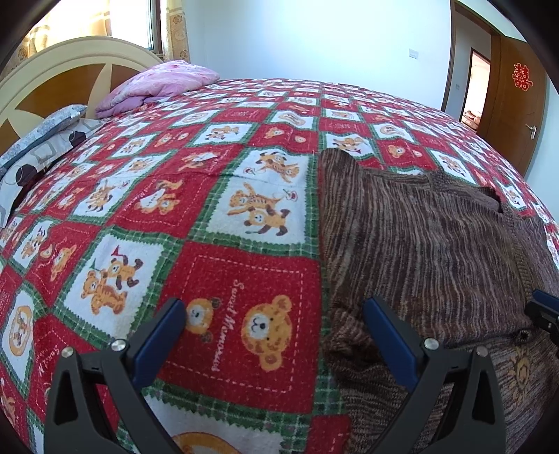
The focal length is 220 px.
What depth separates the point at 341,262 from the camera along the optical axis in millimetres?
125

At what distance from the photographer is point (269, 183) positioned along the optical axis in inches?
7.57

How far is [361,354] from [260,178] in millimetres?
168

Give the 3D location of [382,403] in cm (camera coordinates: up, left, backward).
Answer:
(-7.6, -5.0, -6.6)

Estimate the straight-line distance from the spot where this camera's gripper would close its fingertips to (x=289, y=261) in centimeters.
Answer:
2.3

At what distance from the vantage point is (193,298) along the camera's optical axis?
11.1 cm

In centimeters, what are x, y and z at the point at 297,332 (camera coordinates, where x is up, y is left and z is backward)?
(-4.9, -1.2, -10.3)

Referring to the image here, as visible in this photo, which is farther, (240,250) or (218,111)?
(218,111)

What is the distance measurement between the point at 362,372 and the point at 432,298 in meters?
0.065

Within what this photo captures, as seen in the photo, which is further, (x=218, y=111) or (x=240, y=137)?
(x=218, y=111)

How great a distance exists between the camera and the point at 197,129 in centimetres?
30.9

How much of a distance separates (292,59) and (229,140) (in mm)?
1931

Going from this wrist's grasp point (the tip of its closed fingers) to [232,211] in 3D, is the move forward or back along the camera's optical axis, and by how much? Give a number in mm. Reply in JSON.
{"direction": "forward", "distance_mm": 32}

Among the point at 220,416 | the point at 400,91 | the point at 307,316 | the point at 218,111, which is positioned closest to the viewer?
the point at 220,416

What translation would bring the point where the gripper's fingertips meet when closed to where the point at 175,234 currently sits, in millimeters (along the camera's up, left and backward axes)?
(38, 71, -12)

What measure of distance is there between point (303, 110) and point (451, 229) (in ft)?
1.230

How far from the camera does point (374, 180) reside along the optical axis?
0.574 ft

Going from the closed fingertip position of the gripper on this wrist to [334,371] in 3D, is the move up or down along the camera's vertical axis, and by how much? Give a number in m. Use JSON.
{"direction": "down", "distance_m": 0.029}

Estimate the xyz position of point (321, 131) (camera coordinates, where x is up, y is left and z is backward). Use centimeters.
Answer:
(17.0, -7.6, -30.5)

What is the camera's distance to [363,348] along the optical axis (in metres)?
0.086

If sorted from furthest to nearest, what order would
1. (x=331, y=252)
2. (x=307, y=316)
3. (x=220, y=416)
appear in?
(x=331, y=252) → (x=307, y=316) → (x=220, y=416)

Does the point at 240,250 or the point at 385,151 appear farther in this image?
the point at 385,151

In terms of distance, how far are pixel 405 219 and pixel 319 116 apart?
0.323 meters

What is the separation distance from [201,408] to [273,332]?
2.17 inches

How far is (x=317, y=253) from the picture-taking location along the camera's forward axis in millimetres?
139

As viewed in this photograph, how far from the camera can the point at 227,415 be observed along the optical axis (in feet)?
0.233

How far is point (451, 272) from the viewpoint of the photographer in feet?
0.347
